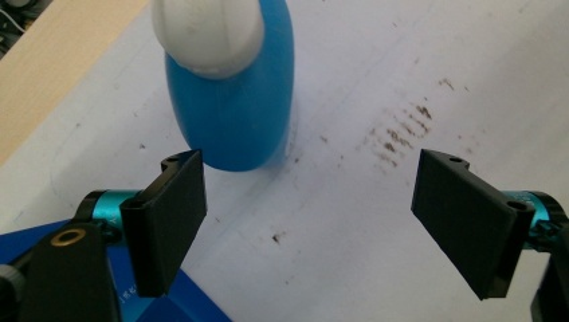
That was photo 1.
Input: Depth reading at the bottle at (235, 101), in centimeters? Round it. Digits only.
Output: 11
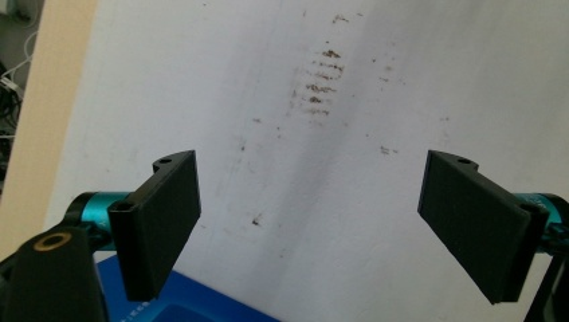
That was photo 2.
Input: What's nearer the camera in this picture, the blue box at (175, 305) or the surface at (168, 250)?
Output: surface at (168, 250)
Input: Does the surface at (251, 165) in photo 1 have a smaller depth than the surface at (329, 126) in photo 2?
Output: yes
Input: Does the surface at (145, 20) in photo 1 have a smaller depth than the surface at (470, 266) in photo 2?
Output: no
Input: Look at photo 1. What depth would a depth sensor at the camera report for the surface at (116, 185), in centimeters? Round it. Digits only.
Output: 28
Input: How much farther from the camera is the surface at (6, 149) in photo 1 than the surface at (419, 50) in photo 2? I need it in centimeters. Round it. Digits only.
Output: 5
